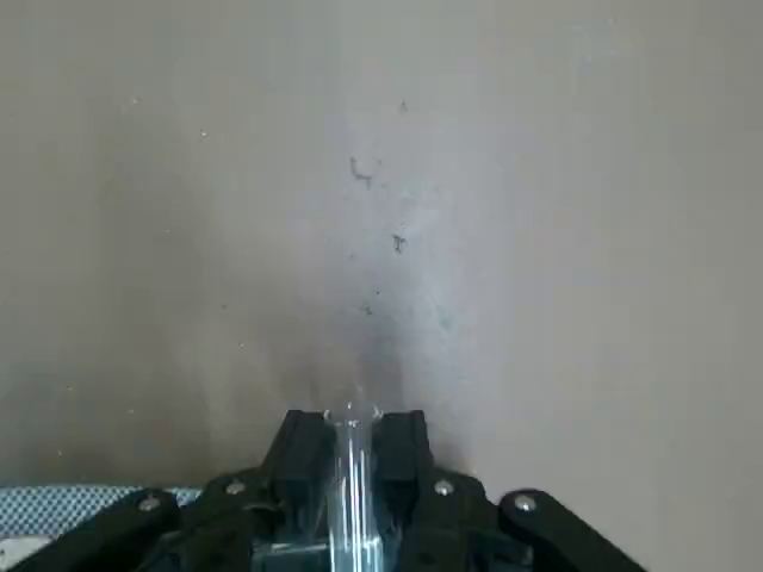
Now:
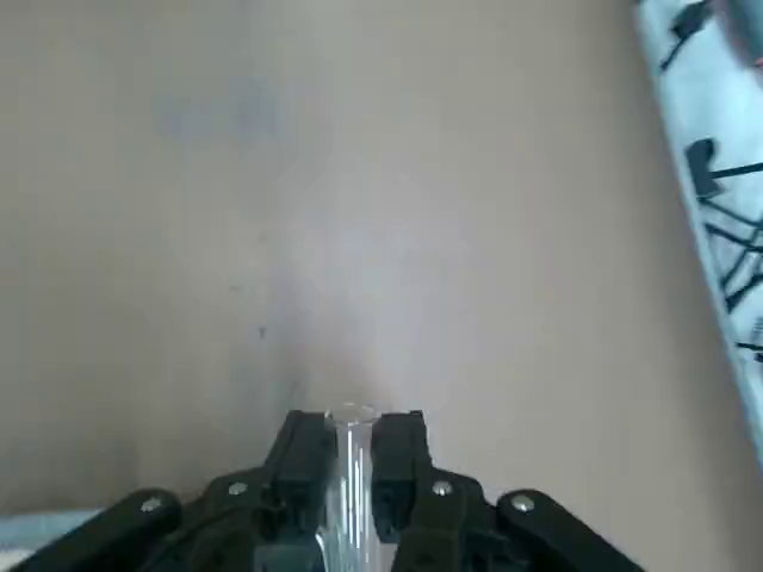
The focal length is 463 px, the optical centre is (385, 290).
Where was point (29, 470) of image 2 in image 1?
[59, 414]
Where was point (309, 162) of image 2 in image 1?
[479, 0]
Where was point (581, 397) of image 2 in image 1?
out of view
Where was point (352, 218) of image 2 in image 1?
[539, 87]
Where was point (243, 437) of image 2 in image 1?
[366, 396]
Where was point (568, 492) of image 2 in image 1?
out of view
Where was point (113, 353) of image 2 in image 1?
[183, 256]
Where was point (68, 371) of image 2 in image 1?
[118, 277]
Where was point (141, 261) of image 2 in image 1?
[228, 126]
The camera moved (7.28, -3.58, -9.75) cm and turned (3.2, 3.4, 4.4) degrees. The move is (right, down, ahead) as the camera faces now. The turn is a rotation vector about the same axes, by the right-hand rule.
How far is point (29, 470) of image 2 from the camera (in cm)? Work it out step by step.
In image 1: (59, 414)
Lens distortion: small
With the camera's turn undone = (59, 414) rotated by (-3.2, -3.4, -4.4) degrees = (22, 476)
Shift in x = 22 - 29 = -7 px, too small to triangulate
Depth by eye ~ 27.2 cm
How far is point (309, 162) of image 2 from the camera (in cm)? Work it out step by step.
In image 1: (479, 0)
Lens distortion: small
With the camera's turn undone = (479, 0) rotated by (-3.2, -3.4, -4.4) degrees = (428, 32)
Shift in y = 32 - 162 = -130 px
Pixels from centre = 32 - 290 = -258 px
Depth = (focal length * move down - pixels from centre * move ahead) / shift = (463 * (-3.58) - (-258) * (-9.75)) / (-130) = (-1657.54 - 2515.5) / (-130) = -4173.04 / (-130) = 32.1 cm
